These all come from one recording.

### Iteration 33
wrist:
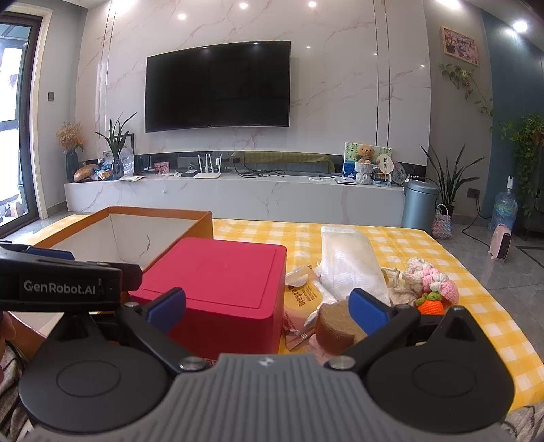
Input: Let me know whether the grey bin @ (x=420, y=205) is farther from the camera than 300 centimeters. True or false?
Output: False
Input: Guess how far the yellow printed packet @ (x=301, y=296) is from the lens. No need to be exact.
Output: 30 centimeters
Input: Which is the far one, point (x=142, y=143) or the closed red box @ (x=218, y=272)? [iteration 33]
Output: Point (x=142, y=143)
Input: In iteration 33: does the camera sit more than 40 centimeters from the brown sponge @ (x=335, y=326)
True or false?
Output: False

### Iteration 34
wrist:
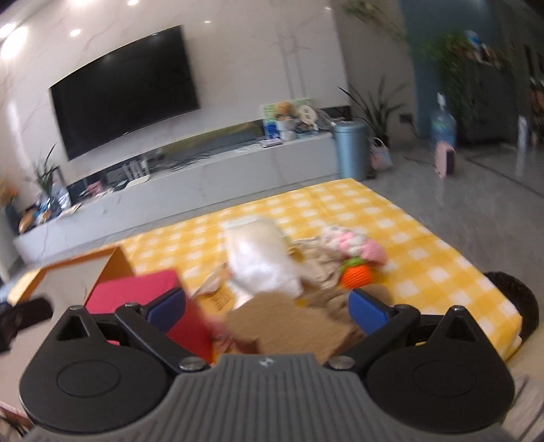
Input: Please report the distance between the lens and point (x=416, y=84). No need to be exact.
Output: 180 centimeters

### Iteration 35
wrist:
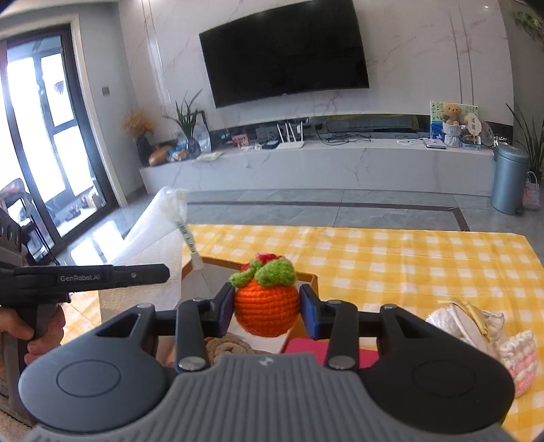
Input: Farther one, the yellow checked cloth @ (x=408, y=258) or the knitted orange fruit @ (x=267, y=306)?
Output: The yellow checked cloth
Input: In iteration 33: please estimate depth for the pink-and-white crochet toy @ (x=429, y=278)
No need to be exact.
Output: 29 centimeters
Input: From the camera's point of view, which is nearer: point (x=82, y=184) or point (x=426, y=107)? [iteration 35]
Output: Point (x=426, y=107)

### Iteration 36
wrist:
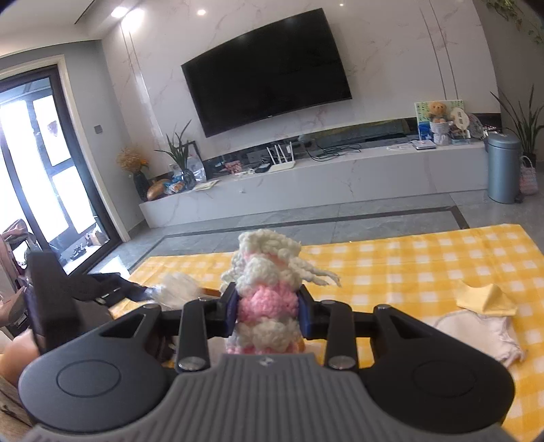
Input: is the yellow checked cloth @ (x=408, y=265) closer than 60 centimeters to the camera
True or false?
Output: True
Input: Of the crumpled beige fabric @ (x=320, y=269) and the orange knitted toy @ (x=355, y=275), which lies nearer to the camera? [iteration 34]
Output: The orange knitted toy
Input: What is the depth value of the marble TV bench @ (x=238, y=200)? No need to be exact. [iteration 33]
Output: 181 centimeters
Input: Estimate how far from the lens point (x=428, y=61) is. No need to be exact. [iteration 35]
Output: 115 centimeters
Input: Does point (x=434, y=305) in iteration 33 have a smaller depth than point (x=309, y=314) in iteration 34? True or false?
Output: False
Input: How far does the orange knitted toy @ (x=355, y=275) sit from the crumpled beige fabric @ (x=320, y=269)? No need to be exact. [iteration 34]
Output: 8 centimeters
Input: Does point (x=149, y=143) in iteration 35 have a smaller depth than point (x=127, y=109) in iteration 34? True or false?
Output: False
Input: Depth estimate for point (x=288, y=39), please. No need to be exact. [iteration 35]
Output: 136 centimeters
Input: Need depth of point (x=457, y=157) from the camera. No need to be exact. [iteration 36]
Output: 122 centimeters
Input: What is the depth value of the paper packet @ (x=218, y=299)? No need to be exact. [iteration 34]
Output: 31 centimeters
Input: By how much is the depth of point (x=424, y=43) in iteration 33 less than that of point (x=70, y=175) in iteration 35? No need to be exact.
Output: 104 centimeters
